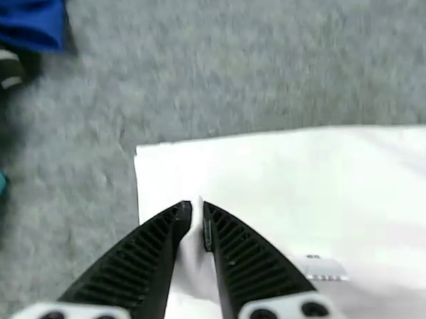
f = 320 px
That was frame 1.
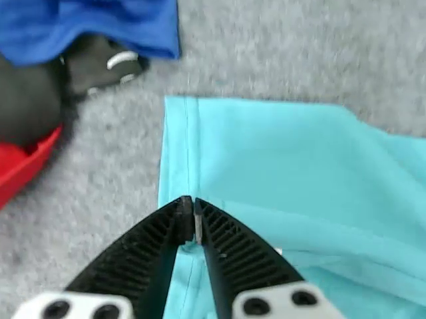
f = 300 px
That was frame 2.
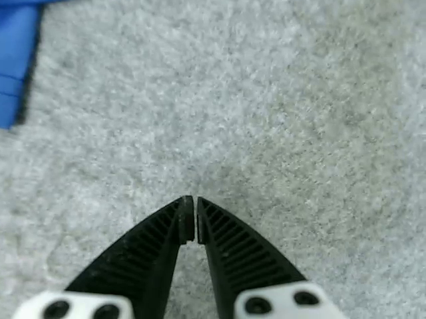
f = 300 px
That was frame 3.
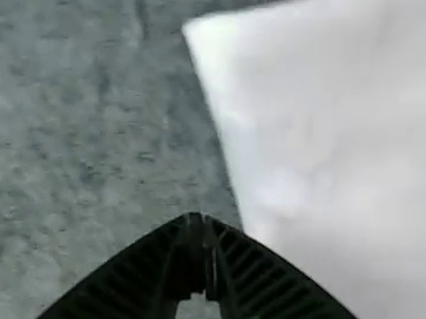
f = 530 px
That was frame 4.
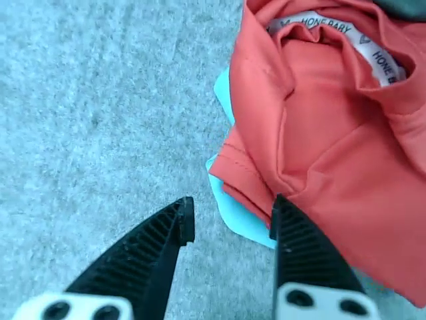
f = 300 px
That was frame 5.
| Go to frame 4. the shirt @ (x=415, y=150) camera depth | 7.5 inches. |
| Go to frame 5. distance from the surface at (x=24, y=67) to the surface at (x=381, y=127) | 8.1 inches. |
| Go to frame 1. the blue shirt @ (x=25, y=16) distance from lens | 7.4 inches. |
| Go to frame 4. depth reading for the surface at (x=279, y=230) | 7.6 inches. |
